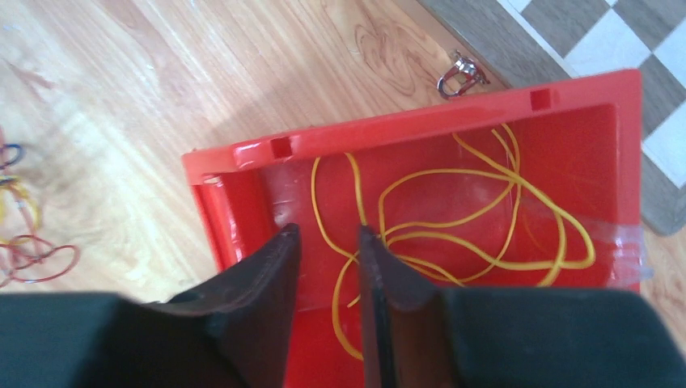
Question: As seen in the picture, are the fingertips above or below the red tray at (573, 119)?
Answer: Below

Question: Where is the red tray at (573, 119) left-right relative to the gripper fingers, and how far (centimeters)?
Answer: Right 10 cm

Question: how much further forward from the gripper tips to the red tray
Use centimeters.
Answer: 3 cm

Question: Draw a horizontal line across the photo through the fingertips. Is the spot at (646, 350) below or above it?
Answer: Below

